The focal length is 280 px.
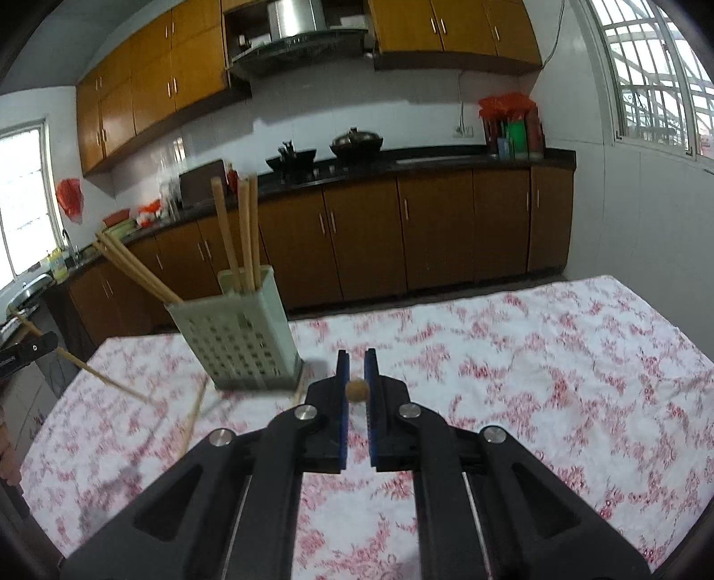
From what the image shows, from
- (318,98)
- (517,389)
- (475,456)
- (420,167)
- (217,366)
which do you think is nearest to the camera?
(475,456)

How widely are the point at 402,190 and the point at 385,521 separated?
137.5cm

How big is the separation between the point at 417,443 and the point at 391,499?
0.588 feet

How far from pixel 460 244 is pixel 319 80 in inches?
57.33

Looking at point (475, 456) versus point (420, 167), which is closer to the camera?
point (475, 456)

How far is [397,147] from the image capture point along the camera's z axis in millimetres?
1715

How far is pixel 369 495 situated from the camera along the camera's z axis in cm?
19.1

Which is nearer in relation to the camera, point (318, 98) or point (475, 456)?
point (475, 456)

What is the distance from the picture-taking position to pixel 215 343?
0.289m

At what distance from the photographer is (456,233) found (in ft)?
4.702

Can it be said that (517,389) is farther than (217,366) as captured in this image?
No

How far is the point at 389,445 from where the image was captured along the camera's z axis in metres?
0.070

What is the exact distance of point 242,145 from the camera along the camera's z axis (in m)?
1.687

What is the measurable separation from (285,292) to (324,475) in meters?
1.451

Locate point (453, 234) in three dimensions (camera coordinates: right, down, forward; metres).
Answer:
(0.533, -0.307, 1.436)

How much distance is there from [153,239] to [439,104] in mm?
2147

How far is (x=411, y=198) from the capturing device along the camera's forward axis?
1.353 m

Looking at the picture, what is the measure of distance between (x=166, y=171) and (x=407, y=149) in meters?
1.931

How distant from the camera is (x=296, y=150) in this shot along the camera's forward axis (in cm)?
172.1

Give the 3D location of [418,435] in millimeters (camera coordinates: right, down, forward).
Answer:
(18, 42, 70)

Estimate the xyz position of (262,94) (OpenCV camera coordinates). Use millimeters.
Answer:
(-674, -1390, 1517)

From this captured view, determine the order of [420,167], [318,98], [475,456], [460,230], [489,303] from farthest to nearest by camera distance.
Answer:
1. [318,98]
2. [460,230]
3. [420,167]
4. [489,303]
5. [475,456]

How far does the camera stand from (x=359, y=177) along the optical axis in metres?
1.305
